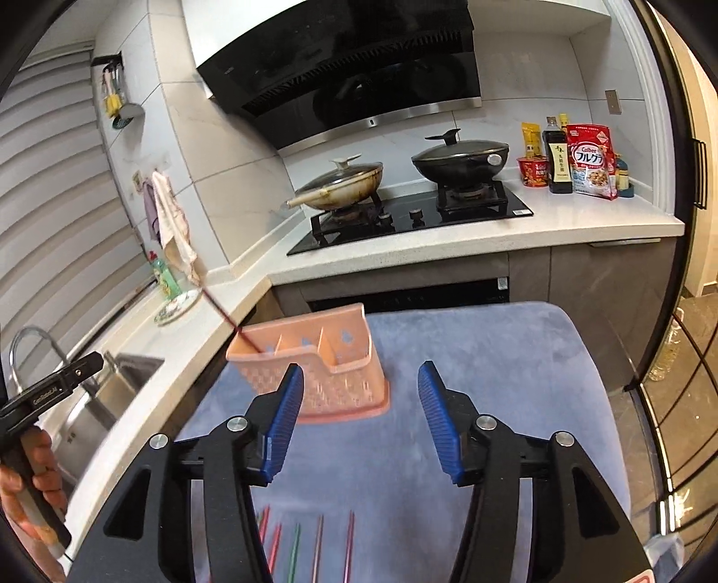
Give the depth of the pink slotted utensil holder near (314, 363) relative to the camera. Round it. -> 31 cm
What depth does the camera see the blue-grey mat near (494, 359) at? Round it. -> 38 cm
How far are the blue-grey mat near (494, 359) and the pink slotted utensil holder near (314, 363) from each other? Round it. -> 26 cm
Estimate the camera's range to point (312, 191). Round it. -> 82 cm
The hob near (404, 220) is how far from the camera? Round it. -> 82 cm
